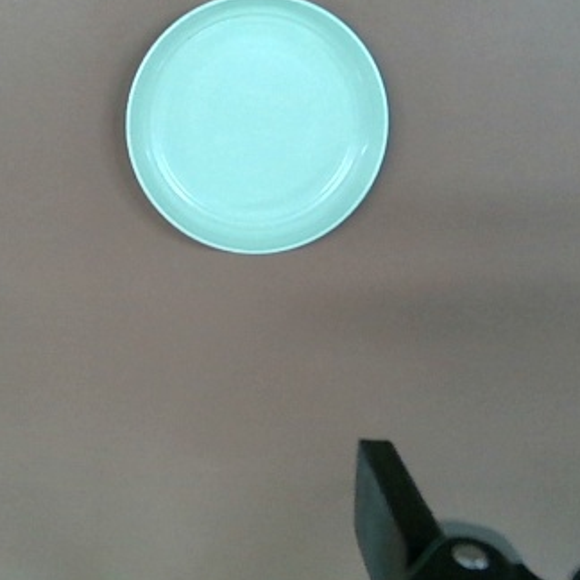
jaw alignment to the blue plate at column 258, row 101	Right by 6 cm, then up by 9 cm
